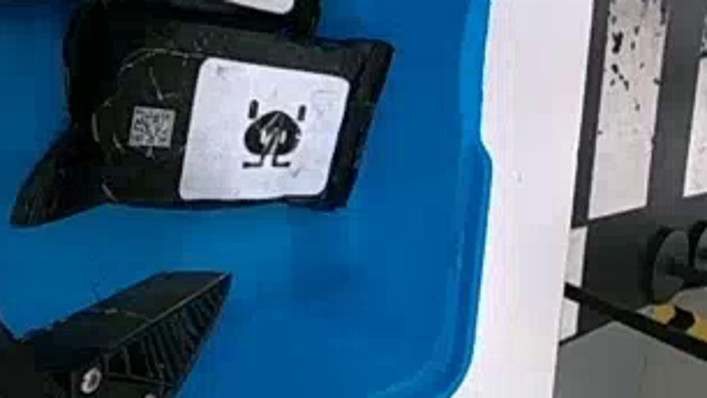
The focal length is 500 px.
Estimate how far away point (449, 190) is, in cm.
23.4
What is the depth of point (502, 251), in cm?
35.7
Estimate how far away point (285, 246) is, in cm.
26.2
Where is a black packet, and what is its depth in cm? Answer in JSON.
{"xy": [160, 114], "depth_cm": 18.1}
